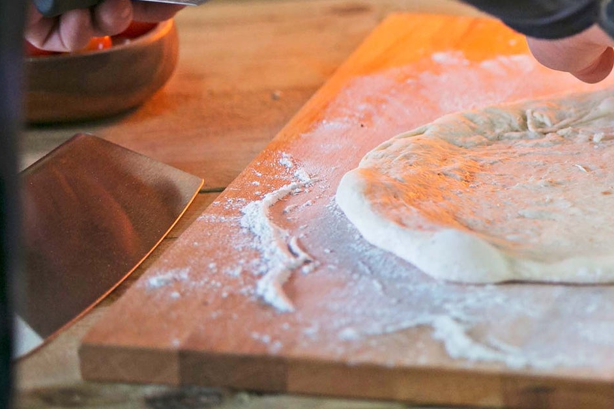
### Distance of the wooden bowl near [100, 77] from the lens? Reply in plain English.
Looks like 0.877 m.

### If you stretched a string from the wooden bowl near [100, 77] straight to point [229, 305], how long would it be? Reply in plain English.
Just about 0.224 m.

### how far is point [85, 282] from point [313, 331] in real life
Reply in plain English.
0.118 m or so.

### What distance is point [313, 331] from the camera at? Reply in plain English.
The depth is 0.678 m.

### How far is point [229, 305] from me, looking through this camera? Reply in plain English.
Its depth is about 0.696 m.

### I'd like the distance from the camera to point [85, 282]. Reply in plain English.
About 0.730 m from the camera.

